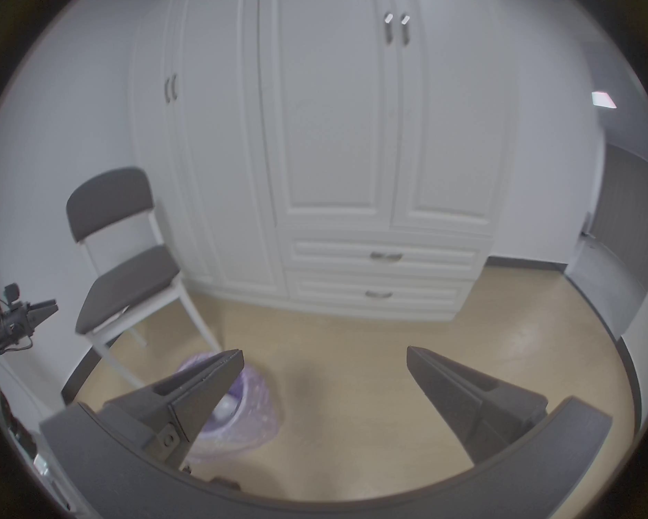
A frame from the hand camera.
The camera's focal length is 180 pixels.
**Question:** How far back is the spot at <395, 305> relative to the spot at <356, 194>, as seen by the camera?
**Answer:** 201 mm

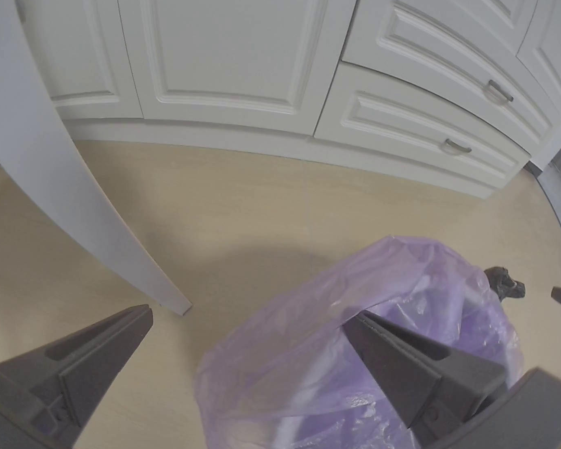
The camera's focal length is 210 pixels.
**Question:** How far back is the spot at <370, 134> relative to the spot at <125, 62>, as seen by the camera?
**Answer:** 183 mm

